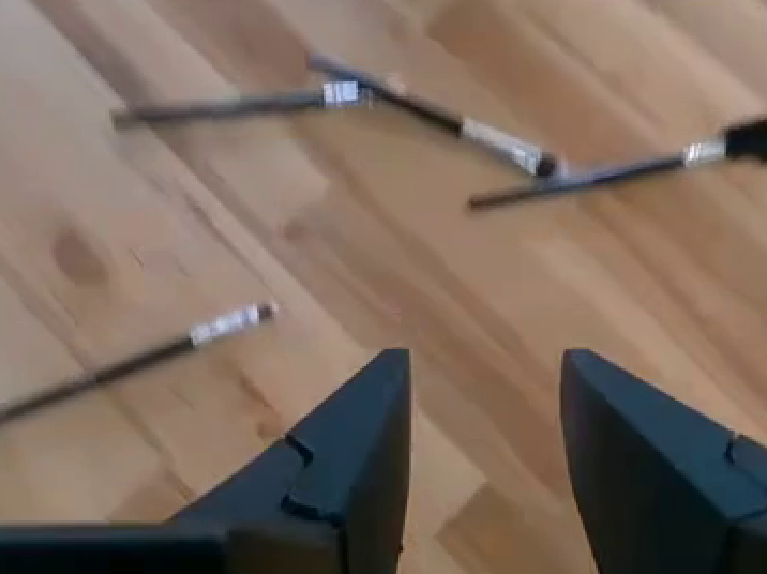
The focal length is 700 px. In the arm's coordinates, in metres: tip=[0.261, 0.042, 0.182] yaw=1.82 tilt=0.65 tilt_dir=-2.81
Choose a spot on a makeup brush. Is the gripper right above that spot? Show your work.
Makeup brush: at (748, 140)
Spot straight below the gripper: (485, 433)
Gap right in the image ≈ 0.127 m
Gap up in the image ≈ 0.135 m
Image right, in the arm's axes = (cos(yaw), sin(yaw)) = (cos(1.82), sin(1.82)) = (-0.247, 0.969)
Image up, in the arm's axes = (-sin(yaw), cos(yaw)) = (-0.969, -0.247)
Move = gap right * image right + gap up * image up = 0.127 * (-0.247, 0.969) + 0.135 * (-0.969, -0.247) = (-0.162, 0.090) m
New position = tip + move = (0.261, 0.042) + (-0.162, 0.090) = (0.099, 0.132) m
Distance to move = sqrt((-0.162)^2 + 0.090^2) = 0.185 m
Lined up (within 0.02 m)? 0.185 >= 0.02, so no
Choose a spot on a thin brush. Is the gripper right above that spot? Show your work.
Thin brush: at (238, 320)
Spot straight below the gripper: (485, 433)
Gap right in the image ≈ -0.107 m
Gap up in the image ≈ 0.048 m
Image right, in the arm's axes = (cos(yaw), sin(yaw)) = (cos(1.82), sin(1.82)) = (-0.247, 0.969)
Image up, in the arm's axes = (-sin(yaw), cos(yaw)) = (-0.969, -0.247)
Move = gap right * image right + gap up * image up = -0.107 * (-0.247, 0.969) + 0.048 * (-0.969, -0.247) = (-0.020, -0.116) m
New position = tip + move = (0.261, 0.042) + (-0.020, -0.116) = (0.241, -0.074) m
Distance to move = sqrt((-0.020)^2 + (-0.116)^2) = 0.118 m
Lined up (within 0.02 m)? 0.118 >= 0.02, so no
